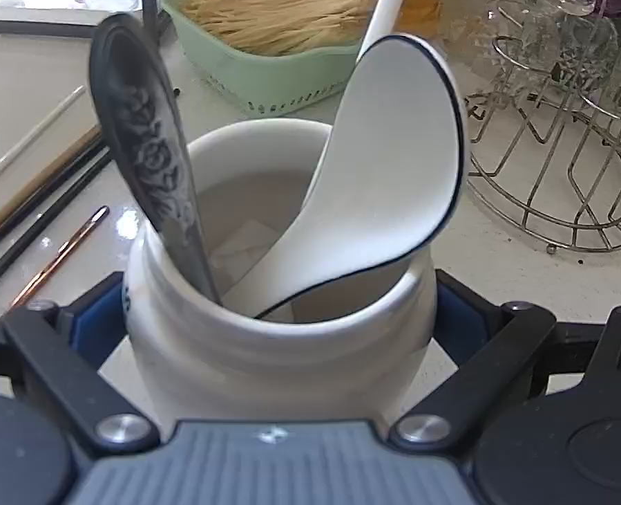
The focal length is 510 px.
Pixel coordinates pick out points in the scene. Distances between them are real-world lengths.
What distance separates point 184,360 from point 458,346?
5.9cm

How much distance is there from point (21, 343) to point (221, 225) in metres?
0.07

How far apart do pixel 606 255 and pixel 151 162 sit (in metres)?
0.30

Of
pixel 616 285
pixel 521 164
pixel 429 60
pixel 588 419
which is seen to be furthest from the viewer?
pixel 521 164

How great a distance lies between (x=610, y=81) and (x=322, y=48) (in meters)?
0.21

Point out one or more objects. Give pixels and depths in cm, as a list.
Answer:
- jar [282,340]: 9.2 cm

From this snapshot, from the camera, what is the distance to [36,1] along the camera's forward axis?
0.40 meters

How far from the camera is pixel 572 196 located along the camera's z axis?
1.047ft

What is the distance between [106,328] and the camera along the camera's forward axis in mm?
108

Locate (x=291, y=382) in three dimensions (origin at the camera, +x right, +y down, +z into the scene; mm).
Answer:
(-3, 25, 97)

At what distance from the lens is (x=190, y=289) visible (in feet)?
0.30

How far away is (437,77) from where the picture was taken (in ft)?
0.28

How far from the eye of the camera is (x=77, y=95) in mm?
337

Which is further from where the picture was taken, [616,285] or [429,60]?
[616,285]

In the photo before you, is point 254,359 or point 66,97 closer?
point 254,359

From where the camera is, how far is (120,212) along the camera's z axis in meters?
0.28

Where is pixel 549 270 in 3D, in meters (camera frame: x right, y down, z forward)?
(0.141, 0.015, 0.280)

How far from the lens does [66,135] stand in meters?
0.31
